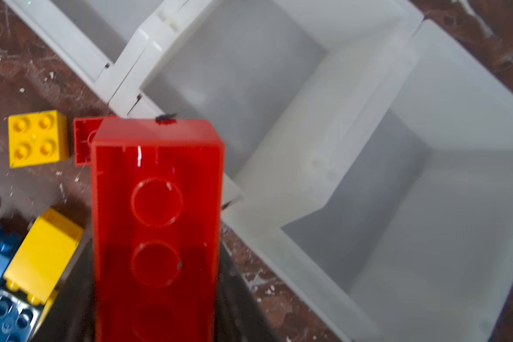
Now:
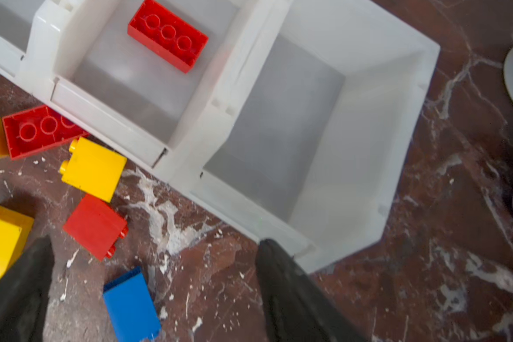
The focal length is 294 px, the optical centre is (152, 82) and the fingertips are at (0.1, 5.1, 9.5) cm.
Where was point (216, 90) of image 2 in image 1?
[317, 149]
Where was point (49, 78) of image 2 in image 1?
[133, 94]
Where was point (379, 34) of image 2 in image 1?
[501, 122]
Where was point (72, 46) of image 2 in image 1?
[160, 64]
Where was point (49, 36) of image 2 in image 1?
[148, 54]
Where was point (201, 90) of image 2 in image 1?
[282, 137]
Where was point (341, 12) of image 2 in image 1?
[461, 89]
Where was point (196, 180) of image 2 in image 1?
[268, 236]
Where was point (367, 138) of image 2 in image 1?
[465, 232]
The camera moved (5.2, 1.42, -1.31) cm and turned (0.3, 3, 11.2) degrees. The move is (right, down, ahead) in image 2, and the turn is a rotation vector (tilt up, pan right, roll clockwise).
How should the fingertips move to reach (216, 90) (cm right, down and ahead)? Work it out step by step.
Match in image 1: (317, 149)
Lens distortion: small
With the camera's turn undone = (317, 149) rotated by (-0.3, -3, -11.2) degrees = (307, 118)
Parallax in x = 307 - 216 = 91 px
Pixels from centre = 307 - 152 = 155 px
Depth = (focal length * move right - pixels from centre * move ahead) / parallax = (294 * 5.2 - 155 * (-1.31)) / 91 = (1528.8 - (-203.05)) / 91 = 1731.85 / 91 = 19.0 cm
Right of the camera = (x - centre x) * depth / focal length = (216 - 152) * 19.0 / 294 = 4.1 cm
Down from the camera = (y - centre y) * depth / focal length = (90 - 82) * 19.0 / 294 = 0.5 cm
Offset = (right, down, depth) - fingertips = (4.1, 0.5, 19.0) - (0.1, 5.1, 9.5) = (4.0, -4.6, 9.5) cm
Would closing now pinch that exact spot? no
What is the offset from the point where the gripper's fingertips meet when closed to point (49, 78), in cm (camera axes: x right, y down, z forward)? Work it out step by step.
Match in image 1: (133, 94)
Lens distortion: small
With the camera's turn undone = (133, 94) rotated by (-0.3, -3, -11.2) degrees = (120, 101)
Parallax in x = 120 - 49 = 71 px
Pixels from centre = 120 - 152 = -32 px
Depth = (focal length * move right - pixels from centre * move ahead) / parallax = (294 * 5.2 - (-32) * (-1.31)) / 71 = (1528.8 - 41.92) / 71 = 1486.88 / 71 = 20.9 cm
Right of the camera = (x - centre x) * depth / focal length = (49 - 152) * 20.9 / 294 = -7.3 cm
Down from the camera = (y - centre y) * depth / focal length = (78 - 82) * 20.9 / 294 = -0.3 cm
Offset = (right, down, depth) - fingertips = (-7.3, -0.3, 20.9) - (0.1, 5.1, 9.5) = (-7.4, -5.4, 11.4) cm
Would closing now pinch that exact spot? no
